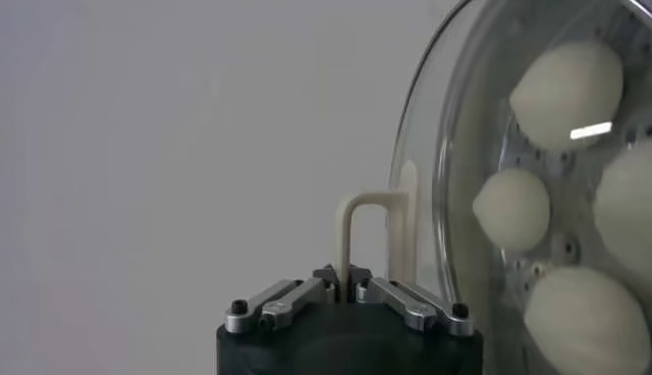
**Question:** Say whether point x=249, y=274 is located less than 30 cm from the camera that shot this.
Options: Yes | No
**Answer:** No

**Question:** If you measured straight from point x=34, y=118 to point x=620, y=76 with a ruler, what would you get?
Options: 76.4 cm | 52.4 cm | 35.9 cm | 111.6 cm
**Answer:** 76.4 cm

**Question:** From the camera, how far is point x=266, y=85?
Options: 77.6 cm | 154.5 cm | 109.5 cm | 55.0 cm
**Answer:** 55.0 cm

**Question:** Is point x=172, y=225 in front of point x=620, y=76, as seen from the camera?
Options: Yes | No
**Answer:** No

